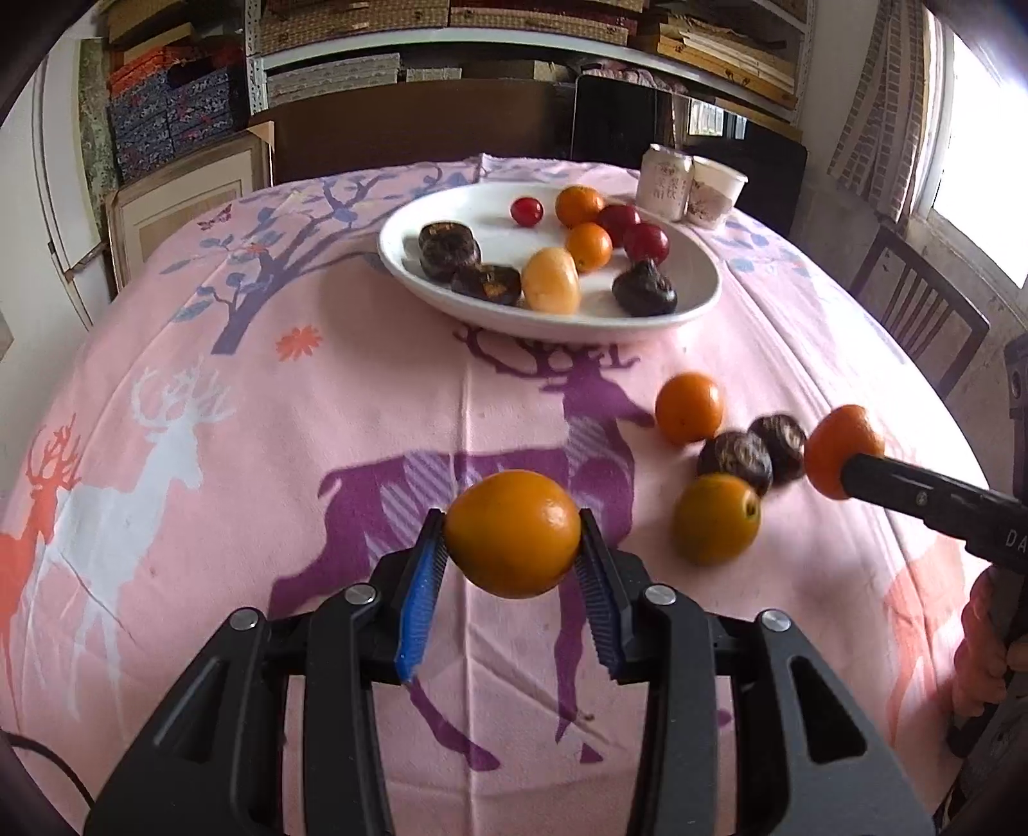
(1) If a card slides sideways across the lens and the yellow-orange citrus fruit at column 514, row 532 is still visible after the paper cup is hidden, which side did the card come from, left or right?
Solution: Right
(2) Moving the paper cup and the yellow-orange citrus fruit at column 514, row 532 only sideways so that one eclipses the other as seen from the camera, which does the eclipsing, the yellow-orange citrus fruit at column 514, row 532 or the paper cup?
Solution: The yellow-orange citrus fruit
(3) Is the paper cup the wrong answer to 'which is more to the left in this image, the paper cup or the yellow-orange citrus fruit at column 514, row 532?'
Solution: Yes
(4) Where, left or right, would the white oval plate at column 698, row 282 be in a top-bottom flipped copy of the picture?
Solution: Right
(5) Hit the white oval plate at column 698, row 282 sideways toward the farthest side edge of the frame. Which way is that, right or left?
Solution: Left
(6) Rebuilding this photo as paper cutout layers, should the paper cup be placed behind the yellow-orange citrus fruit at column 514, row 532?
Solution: Yes
